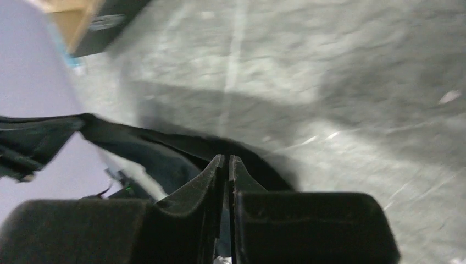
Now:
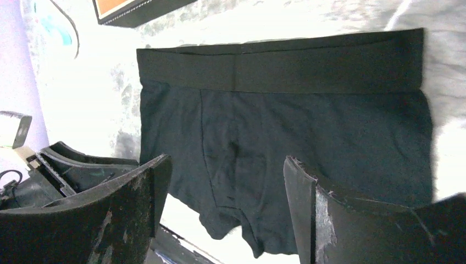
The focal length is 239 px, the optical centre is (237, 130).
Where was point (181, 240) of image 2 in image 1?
hidden
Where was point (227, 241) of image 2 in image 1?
hidden
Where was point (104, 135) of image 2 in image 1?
hidden
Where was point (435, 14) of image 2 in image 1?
[259, 41]
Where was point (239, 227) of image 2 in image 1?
hidden
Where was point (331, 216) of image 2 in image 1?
on the gripper
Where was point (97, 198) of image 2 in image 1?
on the gripper
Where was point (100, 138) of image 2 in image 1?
hidden
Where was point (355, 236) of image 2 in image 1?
on the gripper
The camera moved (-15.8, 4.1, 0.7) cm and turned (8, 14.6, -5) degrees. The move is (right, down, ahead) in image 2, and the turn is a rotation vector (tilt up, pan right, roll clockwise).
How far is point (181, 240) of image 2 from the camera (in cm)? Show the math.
In image 1: hidden, so can't triangulate
Depth ≈ 39.1 cm
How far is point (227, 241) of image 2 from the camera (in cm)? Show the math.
In image 1: hidden, so can't triangulate
Depth ≈ 33.0 cm
